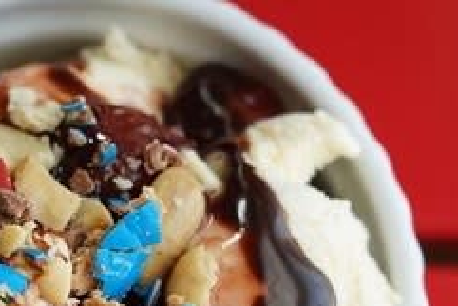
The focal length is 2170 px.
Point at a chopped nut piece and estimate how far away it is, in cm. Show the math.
Pixel: (175, 219)
Endpoints: (160, 276), (189, 170)
Apparent size = √((189 - 160)² + (276 - 170)²) = 110 px
Actual size ≈ 1.4 cm
Depth = focal length · actual size / apparent size = 2170 · 1.4 / 110 = 27.6 cm
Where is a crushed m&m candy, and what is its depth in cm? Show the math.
Pixel: (126, 249)
Endpoints: (103, 293), (152, 200)
Apparent size = √((152 - 103)² + (293 - 200)²) = 105 px
Actual size ≈ 1.3 cm
Depth = focal length · actual size / apparent size = 2170 · 1.3 / 105 = 26.9 cm
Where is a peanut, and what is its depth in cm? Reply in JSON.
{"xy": [12, 143], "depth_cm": 29.0}
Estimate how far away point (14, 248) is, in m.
0.266
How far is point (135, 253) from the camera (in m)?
0.277
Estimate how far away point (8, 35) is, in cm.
31.6
